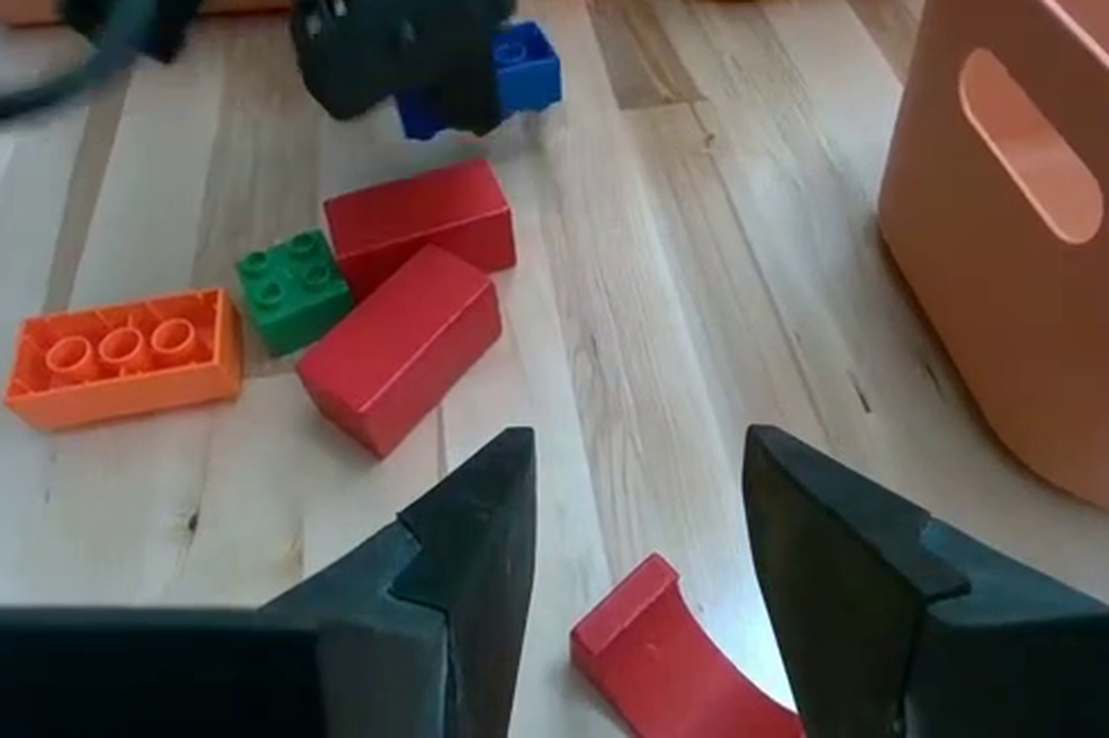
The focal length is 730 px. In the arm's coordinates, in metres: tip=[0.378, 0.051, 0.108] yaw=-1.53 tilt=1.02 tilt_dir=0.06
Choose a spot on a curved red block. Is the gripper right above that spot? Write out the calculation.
Curved red block: at (649, 657)
Where the gripper would land: (618, 623)
Error right in the image ≈ 0.008 m
Error up in the image ≈ -0.004 m
Image right, in the arm's axes = (cos(yaw), sin(yaw)) = (cos(-1.53), sin(-1.53)) = (0.041, -0.999)
Image up, in the arm's axes = (-sin(yaw), cos(yaw)) = (0.999, 0.041)
Move = error right × image right + error up × image up = 0.008 × (0.041, -0.999) + (-0.004) × (0.999, 0.041) = (-0.004, -0.008) m
New position = tip + move = (0.378, 0.051) + (-0.004, -0.008) = (0.374, 0.043) m
Distance to move = √((-0.004)² + (-0.008)²) = 0.009 m
Lined up (within 0.02 m)? 0.009 < 0.02, so yes
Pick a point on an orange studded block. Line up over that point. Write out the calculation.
Orange studded block: at (132, 357)
Where the gripper would land: (618, 623)
Error right in the image ≈ -0.147 m
Error up in the image ≈ 0.079 m
Image right, in the arm's axes = (cos(yaw), sin(yaw)) = (cos(-1.53), sin(-1.53)) = (0.041, -0.999)
Image up, in the arm's axes = (-sin(yaw), cos(yaw)) = (0.999, 0.041)
Move = error right × image right + error up × image up = -0.147 × (0.041, -0.999) + 0.079 × (0.999, 0.041) = (0.073, 0.150) m
New position = tip + move = (0.378, 0.051) + (0.073, 0.150) = (0.451, 0.201) m
Distance to move = √(0.073² + 0.150²) = 0.167 m
Already lined up (within 0.02 m)? 0.167 ≥ 0.02, so no
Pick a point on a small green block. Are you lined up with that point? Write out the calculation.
Small green block: at (297, 290)
Where the gripper would land: (618, 623)
Error right in the image ≈ -0.104 m
Error up in the image ≈ 0.110 m
Image right, in the arm's axes = (cos(yaw), sin(yaw)) = (cos(-1.53), sin(-1.53)) = (0.041, -0.999)
Image up, in the arm's axes = (-sin(yaw), cos(yaw)) = (0.999, 0.041)
Move = error right × image right + error up × image up = -0.104 × (0.041, -0.999) + 0.110 × (0.999, 0.041) = (0.106, 0.108) m
New position = tip + move = (0.378, 0.051) + (0.106, 0.108) = (0.484, 0.159) m
Distance to move = √(0.106² + 0.108²) = 0.151 m
Lined up (within 0.02 m)? 0.151 ≥ 0.02, so no
